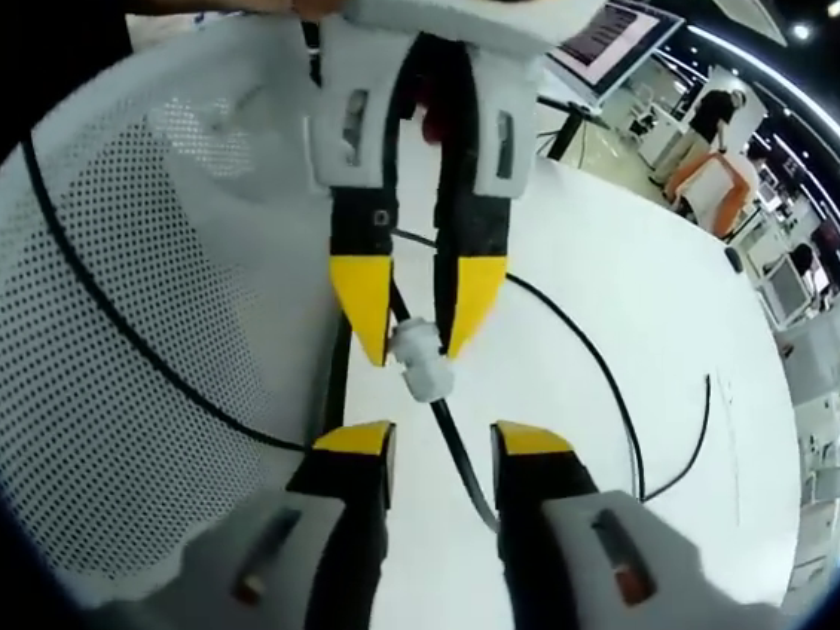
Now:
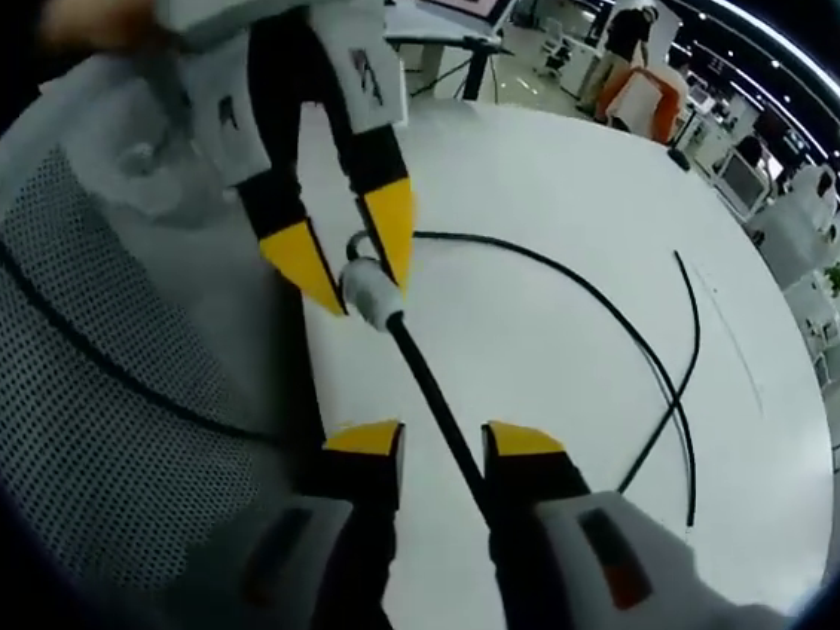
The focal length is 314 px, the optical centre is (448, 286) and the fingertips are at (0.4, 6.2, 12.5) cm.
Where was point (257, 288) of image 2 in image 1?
[313, 295]
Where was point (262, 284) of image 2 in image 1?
[319, 291]
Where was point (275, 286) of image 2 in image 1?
[332, 300]
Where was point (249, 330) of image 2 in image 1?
[294, 336]
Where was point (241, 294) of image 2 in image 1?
[294, 294]
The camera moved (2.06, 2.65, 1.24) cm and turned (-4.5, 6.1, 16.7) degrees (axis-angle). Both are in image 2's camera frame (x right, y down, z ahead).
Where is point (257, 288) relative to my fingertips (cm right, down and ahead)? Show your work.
In image 1: (313, 295)
Lens distortion: too large to triangulate
Depth by eye ≈ 22.2 cm
Right of the camera ≈ -15.5 cm
Down from the camera ≈ 0.2 cm
Offset = (right, down, depth) - fingertips = (-15.5, 0.2, 22.2) - (0.4, 6.2, 12.5) = (-15.9, -6.0, 9.7) cm
Between the fingers? no
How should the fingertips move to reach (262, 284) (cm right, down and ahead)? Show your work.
In image 1: (319, 291)
Lens distortion: too large to triangulate
Depth by eye ≈ 22.7 cm
Right of the camera ≈ -15.4 cm
Down from the camera ≈ -0.2 cm
Offset = (right, down, depth) - fingertips = (-15.4, -0.2, 22.7) - (0.4, 6.2, 12.5) = (-15.8, -6.4, 10.2) cm
Between the fingers? no
